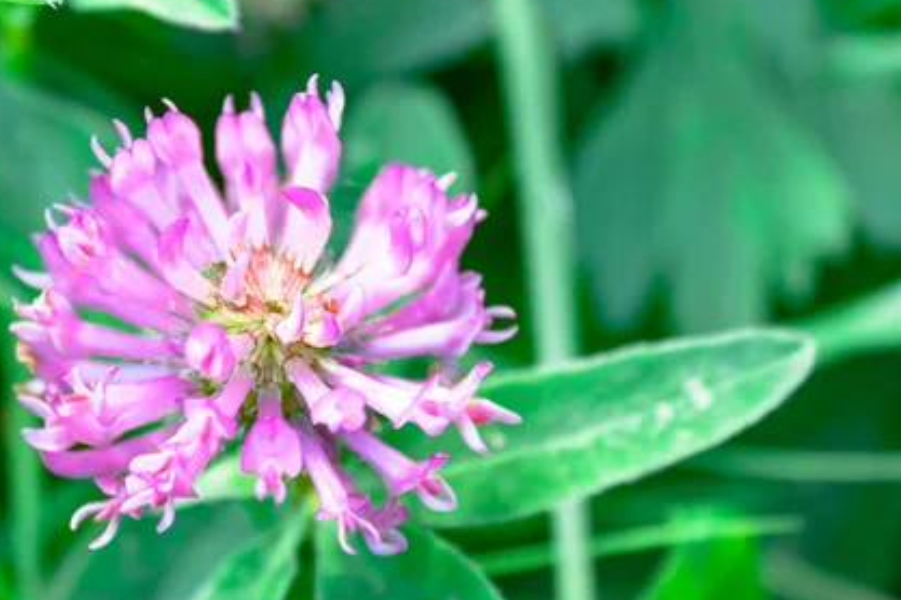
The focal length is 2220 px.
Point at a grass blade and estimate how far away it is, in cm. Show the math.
Location: (642, 542)
Edges: (478, 564), (798, 521)
Size in the image = √((798 - 478)² + (564 - 521)²) = 323 px
True size ≈ 2.3 cm
Distance = focal length × true size / size in the image = 2220 × 2.3 / 323 = 15.8 cm
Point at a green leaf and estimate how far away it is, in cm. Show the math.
Location: (614, 421)
Edges: (415, 508), (813, 348)
Size in the image = √((813 - 415)² + (508 - 348)²) = 429 px
True size ≈ 2.6 cm
Distance = focal length × true size / size in the image = 2220 × 2.6 / 429 = 13.5 cm
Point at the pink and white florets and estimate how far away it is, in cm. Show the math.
Location: (251, 324)
Edges: (14, 324), (510, 329)
Size in the image = √((510 - 14)² + (329 - 324)²) = 496 px
True size ≈ 2.9 cm
Distance = focal length × true size / size in the image = 2220 × 2.9 / 496 = 13.0 cm
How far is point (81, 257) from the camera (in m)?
0.13
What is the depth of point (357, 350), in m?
0.13
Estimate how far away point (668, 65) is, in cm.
19.9
